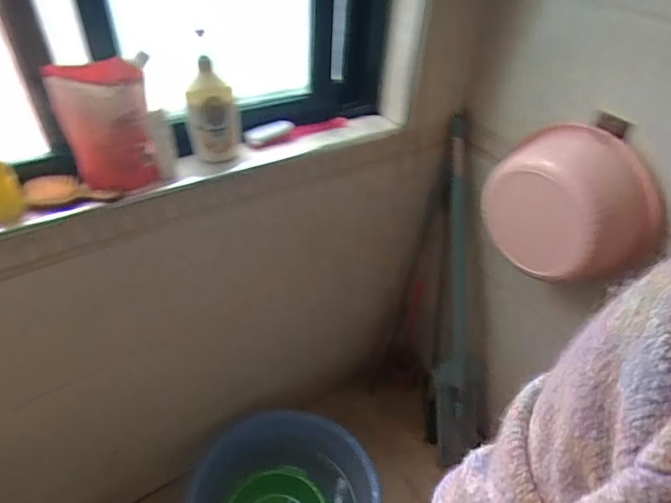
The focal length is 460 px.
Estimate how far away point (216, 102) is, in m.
0.766
